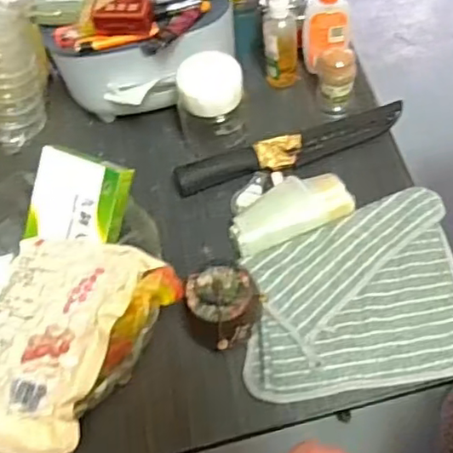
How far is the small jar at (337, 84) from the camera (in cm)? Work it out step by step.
Edge pixels: (337, 45), (337, 115)
Physical span ≈ 8.3 cm
Span in pixels = 115 - 45 = 70 px
Focal length ≈ 600 px
Distance from the camera = focal length × physical span / span in pixels = 600 × 8.3 / 70 = 71.1 cm
